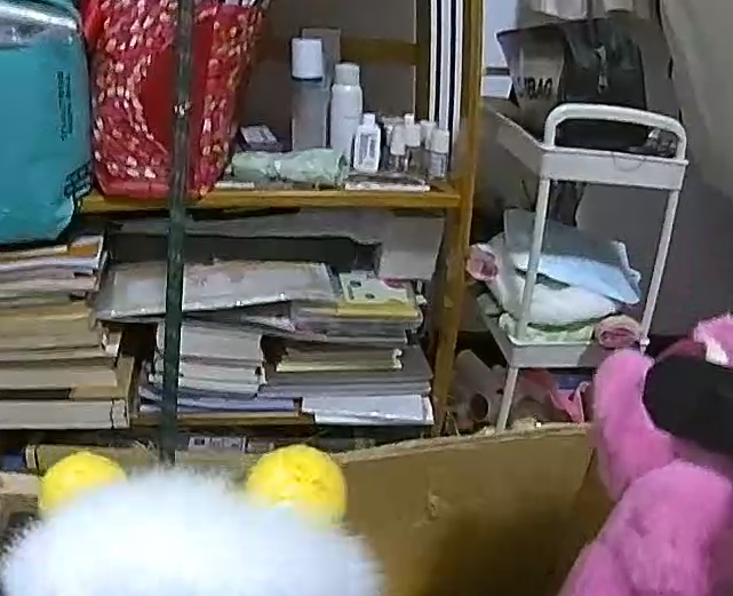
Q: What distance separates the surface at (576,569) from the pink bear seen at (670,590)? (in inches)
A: 0.9 in.
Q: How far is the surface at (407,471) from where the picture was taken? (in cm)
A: 25.6 cm.
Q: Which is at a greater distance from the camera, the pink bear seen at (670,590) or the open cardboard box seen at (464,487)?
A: The open cardboard box.
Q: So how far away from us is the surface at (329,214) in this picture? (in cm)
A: 95.1 cm.
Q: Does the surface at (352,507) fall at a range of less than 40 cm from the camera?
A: Yes.
